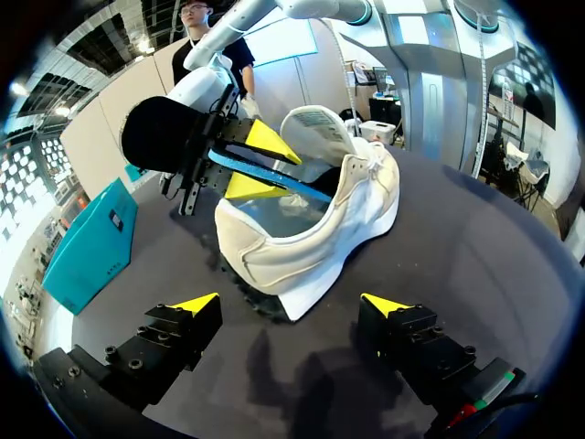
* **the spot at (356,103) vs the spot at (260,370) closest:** the spot at (260,370)
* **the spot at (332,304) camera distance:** 18.1 cm
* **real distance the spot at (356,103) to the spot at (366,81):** 41.8 cm
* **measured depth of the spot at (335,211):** 15.2 cm
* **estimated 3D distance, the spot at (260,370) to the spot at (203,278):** 15.0 cm
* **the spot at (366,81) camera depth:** 215.2 cm
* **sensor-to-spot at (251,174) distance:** 12.8 cm
